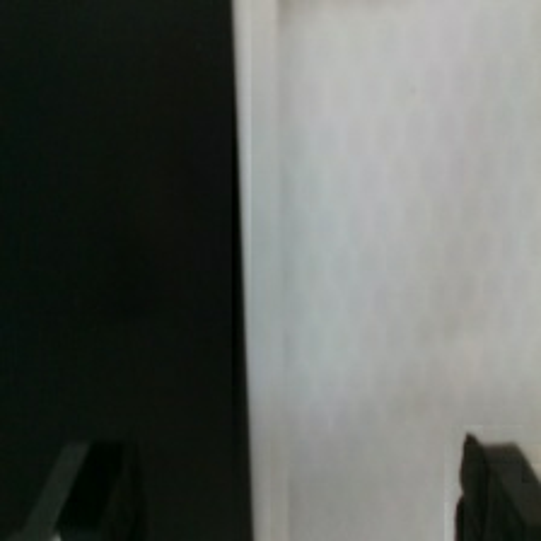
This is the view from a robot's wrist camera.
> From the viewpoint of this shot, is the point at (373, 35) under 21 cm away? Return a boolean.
true
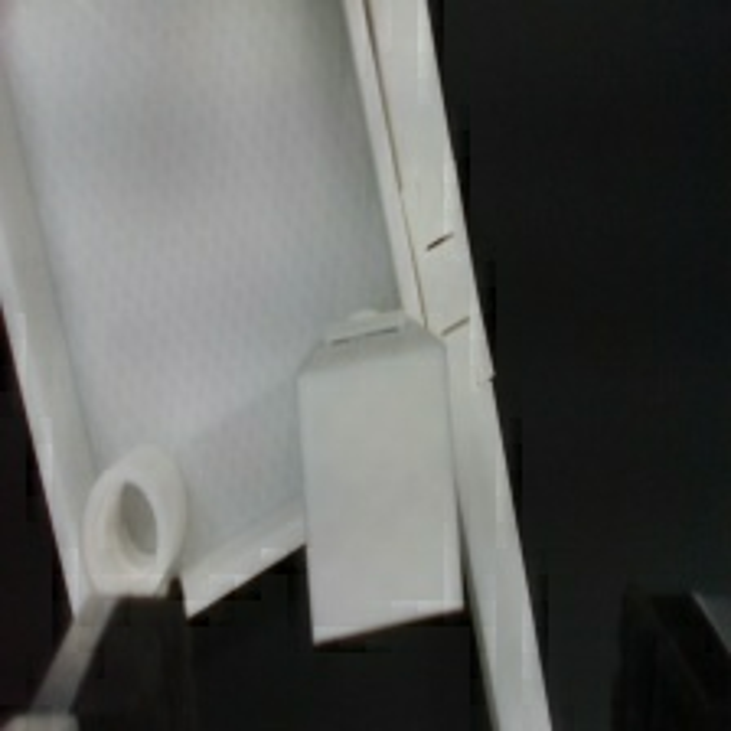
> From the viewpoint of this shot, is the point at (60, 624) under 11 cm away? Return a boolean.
false
